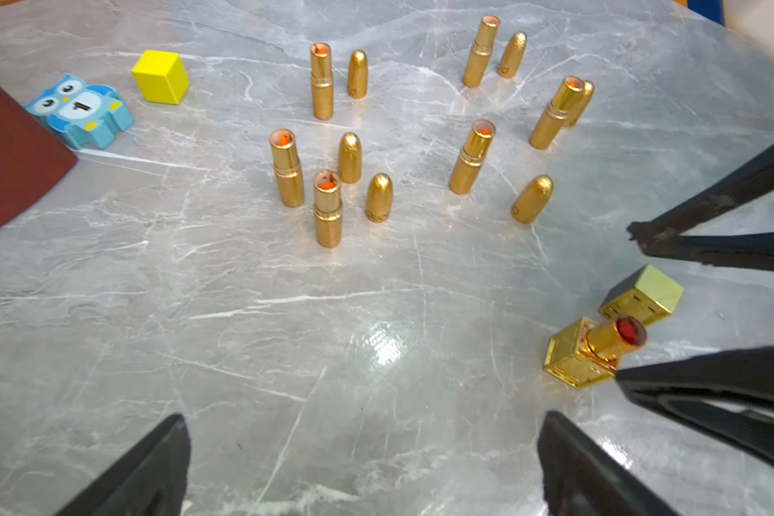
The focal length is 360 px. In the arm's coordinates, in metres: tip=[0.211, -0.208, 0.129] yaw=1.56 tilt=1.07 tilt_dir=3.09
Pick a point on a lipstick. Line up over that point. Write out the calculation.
Lipstick: at (580, 357)
Going straight down, the gripper lands at: (349, 460)
Gap right in the image: about 0.123 m
Gap up in the image: about 0.043 m
Image right, in the arm's axes = (cos(yaw), sin(yaw)) = (cos(1.56), sin(1.56)) = (0.011, 1.000)
Image up, in the arm's axes = (-sin(yaw), cos(yaw)) = (-1.000, 0.011)
Move = gap right * image right + gap up * image up = 0.123 * (0.011, 1.000) + 0.043 * (-1.000, 0.011) = (-0.042, 0.123) m
Goal = tip + move = (0.211, -0.208) + (-0.042, 0.123) = (0.169, -0.085) m
Length of the move = sqrt((-0.042)^2 + 0.123^2) = 0.130 m
Already lined up (within 0.02 m)? 0.130 >= 0.02, so no
